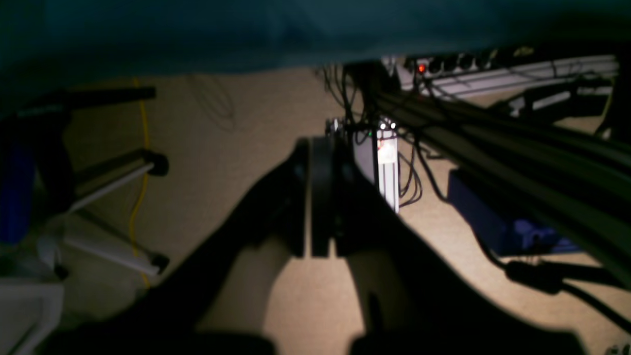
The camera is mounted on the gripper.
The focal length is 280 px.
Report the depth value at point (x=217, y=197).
~101.3 cm
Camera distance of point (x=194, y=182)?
~99.8 cm
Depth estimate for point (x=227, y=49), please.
~12.9 cm
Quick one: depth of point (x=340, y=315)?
~116.1 cm
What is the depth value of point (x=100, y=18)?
~12.1 cm
